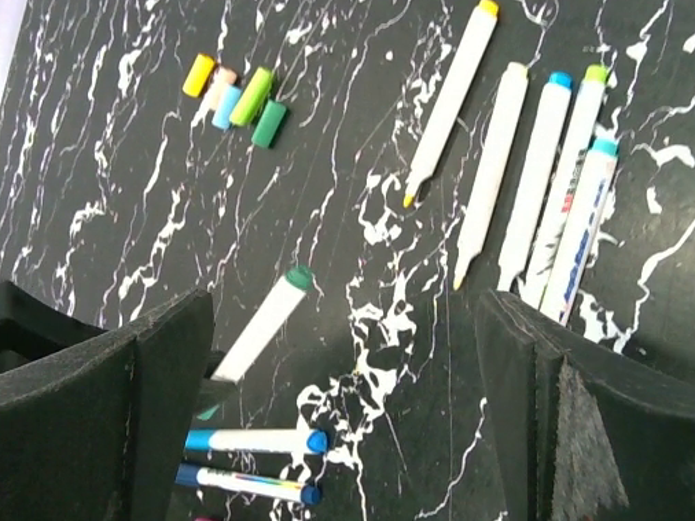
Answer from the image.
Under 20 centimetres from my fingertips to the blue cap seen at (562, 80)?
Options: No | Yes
Yes
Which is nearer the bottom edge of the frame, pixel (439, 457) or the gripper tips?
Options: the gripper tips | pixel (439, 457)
pixel (439, 457)
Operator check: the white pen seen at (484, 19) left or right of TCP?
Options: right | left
right
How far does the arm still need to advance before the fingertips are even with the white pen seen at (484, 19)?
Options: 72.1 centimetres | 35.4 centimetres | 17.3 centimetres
17.3 centimetres
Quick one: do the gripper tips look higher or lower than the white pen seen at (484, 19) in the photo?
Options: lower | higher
lower
